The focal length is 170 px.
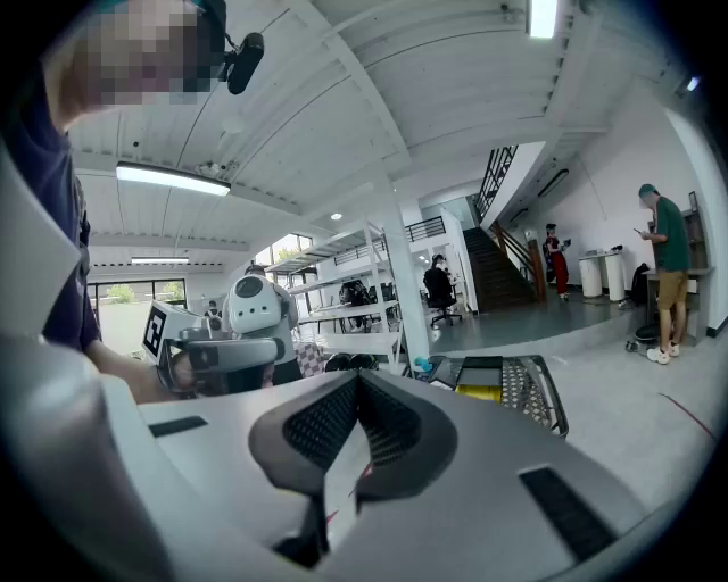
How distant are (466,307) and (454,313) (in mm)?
396

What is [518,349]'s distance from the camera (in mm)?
1514

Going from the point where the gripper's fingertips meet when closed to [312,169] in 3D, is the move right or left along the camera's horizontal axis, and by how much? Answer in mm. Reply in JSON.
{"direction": "left", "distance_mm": 661}

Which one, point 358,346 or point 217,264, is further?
point 217,264

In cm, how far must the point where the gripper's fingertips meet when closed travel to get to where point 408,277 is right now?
194.9

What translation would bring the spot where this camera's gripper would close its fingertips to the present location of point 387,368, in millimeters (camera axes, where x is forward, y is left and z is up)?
(1951, -320, -978)

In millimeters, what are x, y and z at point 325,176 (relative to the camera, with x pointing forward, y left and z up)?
(2179, 523, 1588)

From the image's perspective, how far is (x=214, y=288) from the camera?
4294 mm

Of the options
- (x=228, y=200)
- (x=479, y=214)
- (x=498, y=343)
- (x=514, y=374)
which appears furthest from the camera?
(x=479, y=214)

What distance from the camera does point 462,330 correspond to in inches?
100.34

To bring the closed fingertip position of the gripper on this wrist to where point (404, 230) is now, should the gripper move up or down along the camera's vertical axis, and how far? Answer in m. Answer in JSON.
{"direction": "up", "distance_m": 0.779}

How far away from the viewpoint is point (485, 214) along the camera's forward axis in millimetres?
5374

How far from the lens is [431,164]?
183.4 centimetres

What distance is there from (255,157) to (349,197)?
138.7cm

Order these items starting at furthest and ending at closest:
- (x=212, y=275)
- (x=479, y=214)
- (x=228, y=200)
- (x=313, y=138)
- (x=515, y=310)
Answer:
1. (x=479, y=214)
2. (x=212, y=275)
3. (x=515, y=310)
4. (x=228, y=200)
5. (x=313, y=138)

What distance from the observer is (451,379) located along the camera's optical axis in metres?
0.812

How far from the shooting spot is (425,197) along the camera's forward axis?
792.3 centimetres

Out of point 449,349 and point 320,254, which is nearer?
point 449,349

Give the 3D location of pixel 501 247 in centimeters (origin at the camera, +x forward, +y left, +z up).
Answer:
(442.1, -428.9, 126.4)

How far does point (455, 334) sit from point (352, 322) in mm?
3070

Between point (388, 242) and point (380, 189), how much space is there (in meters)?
0.731

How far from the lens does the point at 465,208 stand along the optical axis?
7.401 metres

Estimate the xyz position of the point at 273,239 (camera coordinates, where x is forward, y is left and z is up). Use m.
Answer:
(3.326, 1.878, 1.029)

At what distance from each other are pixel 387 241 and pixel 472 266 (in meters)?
2.323

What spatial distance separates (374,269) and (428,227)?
22.968 feet

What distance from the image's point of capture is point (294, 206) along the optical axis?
104.17 inches

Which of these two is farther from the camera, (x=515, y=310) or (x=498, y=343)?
(x=515, y=310)
